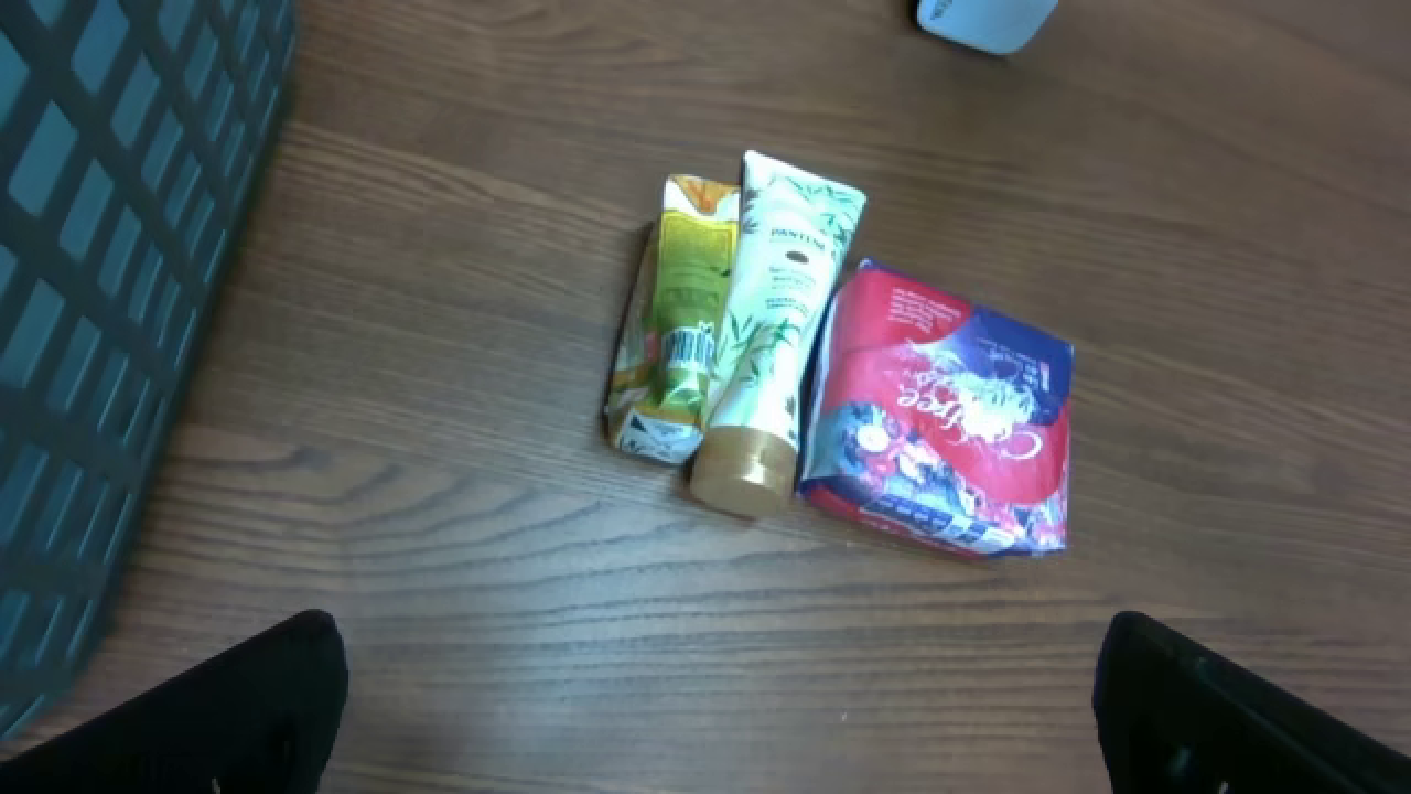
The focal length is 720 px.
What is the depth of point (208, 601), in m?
0.29
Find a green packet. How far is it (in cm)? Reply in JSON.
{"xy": [664, 365], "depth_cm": 31.3}
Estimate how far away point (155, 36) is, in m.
0.21
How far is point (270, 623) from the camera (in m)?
0.29
